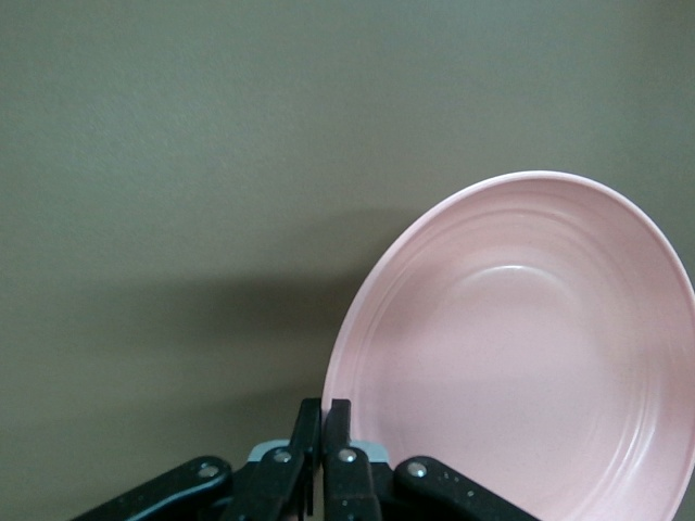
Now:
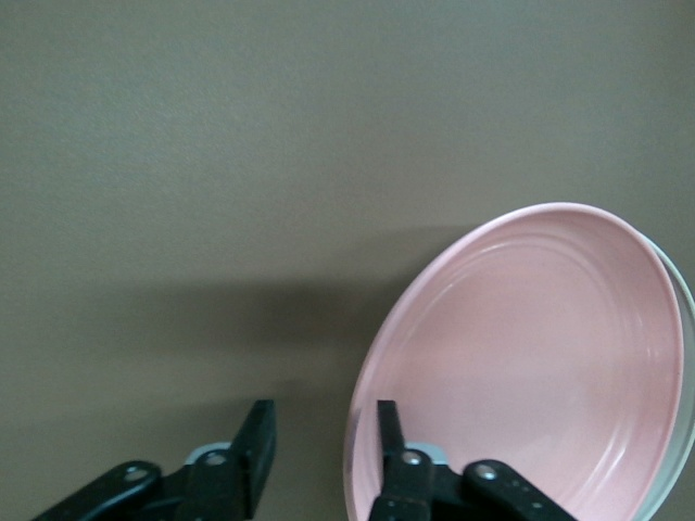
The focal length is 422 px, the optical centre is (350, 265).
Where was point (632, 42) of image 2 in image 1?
[603, 71]
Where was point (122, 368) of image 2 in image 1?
[140, 391]
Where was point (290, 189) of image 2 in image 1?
[290, 221]
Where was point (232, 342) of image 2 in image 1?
[241, 363]
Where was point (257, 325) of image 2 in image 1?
[264, 346]
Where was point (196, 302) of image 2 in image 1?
[206, 328]
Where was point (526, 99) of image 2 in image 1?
[507, 127]
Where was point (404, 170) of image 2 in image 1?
[395, 199]
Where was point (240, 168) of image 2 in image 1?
[244, 204]
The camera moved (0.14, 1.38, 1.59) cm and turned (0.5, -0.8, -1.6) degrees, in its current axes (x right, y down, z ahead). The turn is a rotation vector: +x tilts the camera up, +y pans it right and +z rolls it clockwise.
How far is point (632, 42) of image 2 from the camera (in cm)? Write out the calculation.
Match in image 1: (603, 71)
Lens distortion: small
Without the rotation = (603, 71) rotated by (-0.5, 0.8, 1.6) degrees = (615, 81)
Disparity in y = 81 − 42 = 39 px
Pixels from centre = 81 − 265 = -184 px
Depth = (focal length × move down − pixels from centre × move ahead) / disparity = (422 × 1.38 − (-184) × 1.59) / 39 = (582.36 − (-292.56)) / 39 = 874.92 / 39 = 22.4 cm
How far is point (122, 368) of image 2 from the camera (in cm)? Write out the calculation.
Match in image 1: (140, 391)
Lens distortion: small
Without the rotation = (140, 391) rotated by (-0.5, 0.8, 1.6) degrees = (143, 388)
Disparity in x = 143 − 122 = 21 px
Pixels from centre = 143 − 350 = -207 px
Depth = (focal length × move right − pixels from centre × move ahead) / disparity = (422 × 0.14 − (-207) × 1.59) / 21 = (59.08 − (-329.13)) / 21 = 388.21 / 21 = 18.5 cm
